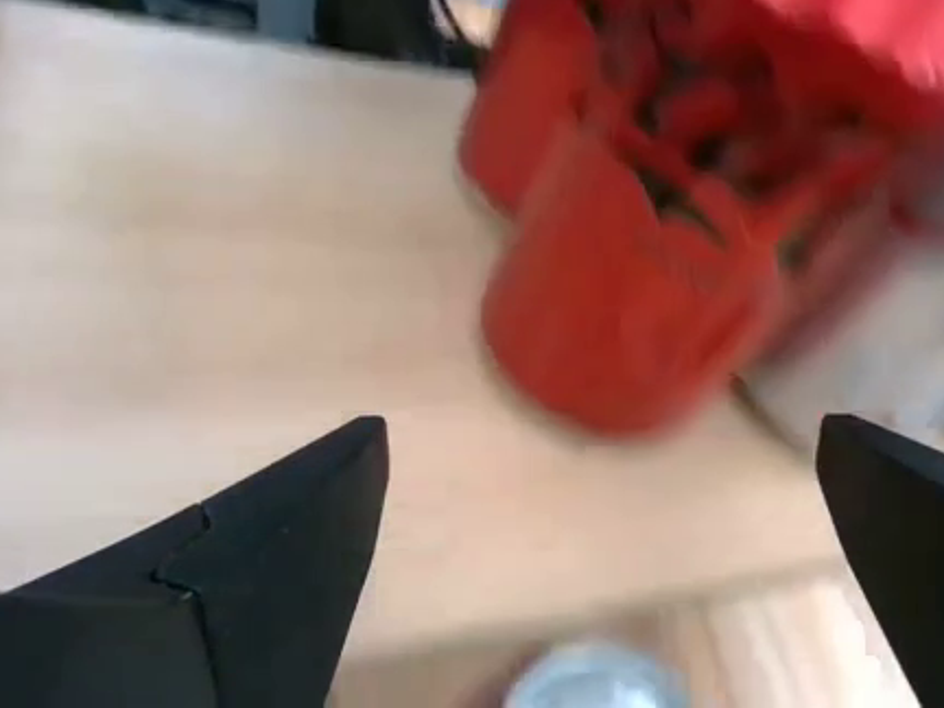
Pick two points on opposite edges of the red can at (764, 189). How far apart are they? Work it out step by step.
True span ≈ 6.5 cm
Edges: (591, 99), (868, 243)
Apparent span = √((868 − 591)² + (243 − 99)²) = 312 px
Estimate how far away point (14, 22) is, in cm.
18.7
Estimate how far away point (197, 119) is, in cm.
19.1
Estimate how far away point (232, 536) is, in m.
0.07
